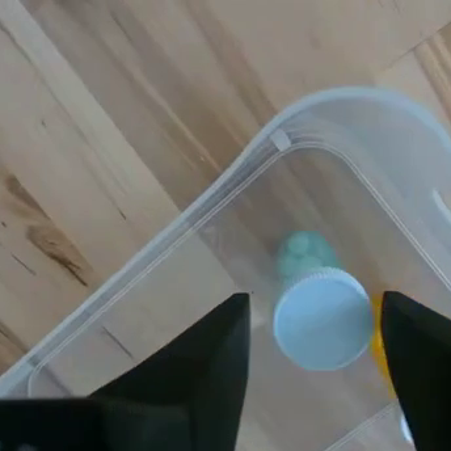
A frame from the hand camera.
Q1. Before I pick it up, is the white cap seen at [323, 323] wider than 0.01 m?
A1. Yep.

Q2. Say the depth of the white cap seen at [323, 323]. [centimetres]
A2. 10.7 cm, roughly.

